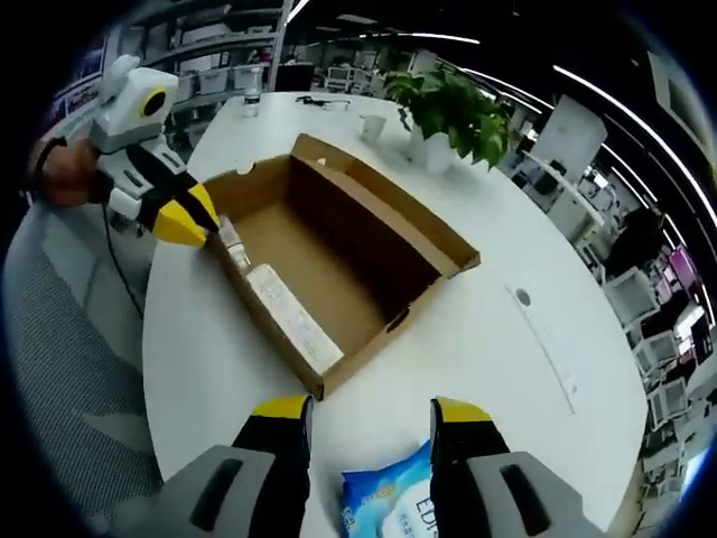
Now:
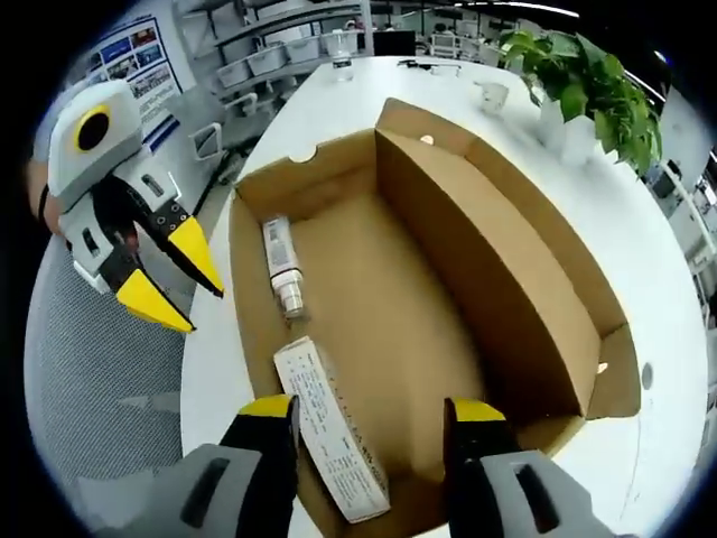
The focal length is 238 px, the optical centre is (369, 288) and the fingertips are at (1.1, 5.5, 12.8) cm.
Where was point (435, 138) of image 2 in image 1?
[326, 160]
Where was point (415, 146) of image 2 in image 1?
[316, 165]
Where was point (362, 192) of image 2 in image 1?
[278, 199]
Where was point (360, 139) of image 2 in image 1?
[281, 161]
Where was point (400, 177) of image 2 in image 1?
[307, 185]
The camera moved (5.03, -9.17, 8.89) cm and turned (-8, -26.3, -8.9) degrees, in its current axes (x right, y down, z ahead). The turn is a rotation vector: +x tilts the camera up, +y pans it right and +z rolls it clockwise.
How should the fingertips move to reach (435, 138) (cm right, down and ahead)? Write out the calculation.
Same point in image 1: (326, 160)
Lens distortion: too large to triangulate
Depth: about 23.6 cm
Right of the camera: about 7.9 cm
Down from the camera: about -18.0 cm
From the fingertips = (right, down, depth) - fingertips = (7.9, -18.0, 23.6) - (1.1, 5.5, 12.8) = (6.8, -23.5, 10.8) cm
If I closed now, would that point be between the fingertips? no
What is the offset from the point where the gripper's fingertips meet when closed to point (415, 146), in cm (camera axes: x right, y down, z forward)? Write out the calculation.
Same point in image 1: (316, 165)
Lens distortion: too large to triangulate
Depth: about 20.1 cm
Right of the camera: about 4.5 cm
Down from the camera: about -14.0 cm
From the fingertips = (right, down, depth) - fingertips = (4.5, -14.0, 20.1) - (1.1, 5.5, 12.8) = (3.4, -19.5, 7.3) cm
If I closed now, would that point be between the fingertips? no
